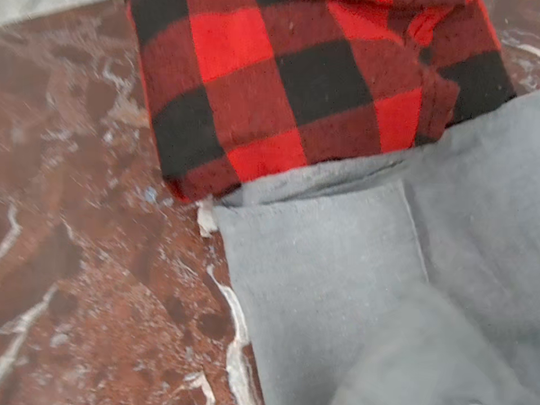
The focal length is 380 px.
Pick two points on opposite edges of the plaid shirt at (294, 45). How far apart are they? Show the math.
Real size ≈ 20.2 cm
Edge pixels: (139, 47), (498, 43)
Size in pixels = sqrt((498 - 139)^2 + (47 - 43)^2) = 359 px
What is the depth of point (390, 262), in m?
0.193
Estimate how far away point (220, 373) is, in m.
0.189
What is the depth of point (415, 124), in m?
0.184
